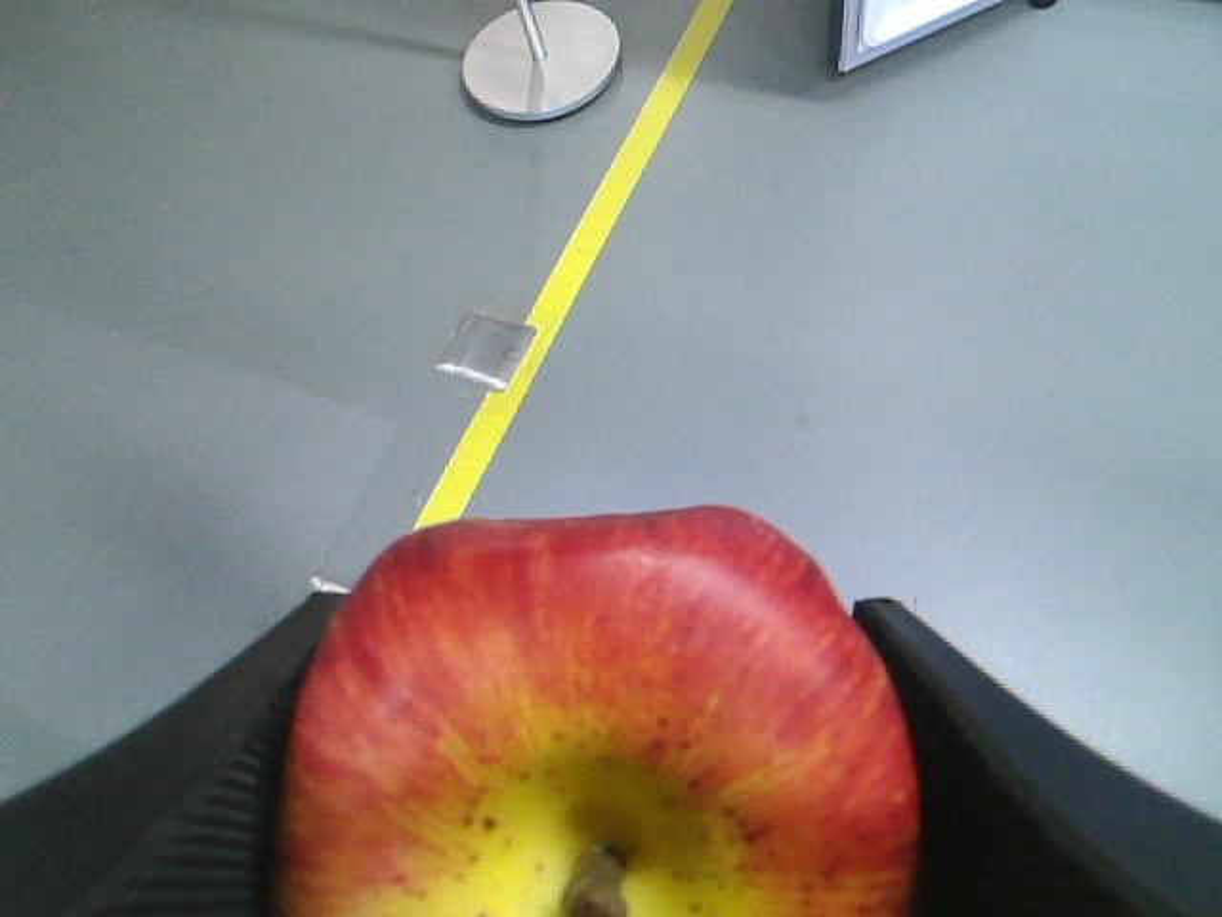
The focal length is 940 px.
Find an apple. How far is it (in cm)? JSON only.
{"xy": [600, 715], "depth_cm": 9.7}
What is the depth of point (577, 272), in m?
1.439
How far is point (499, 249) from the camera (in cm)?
148.8
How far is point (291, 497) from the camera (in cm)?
132.2
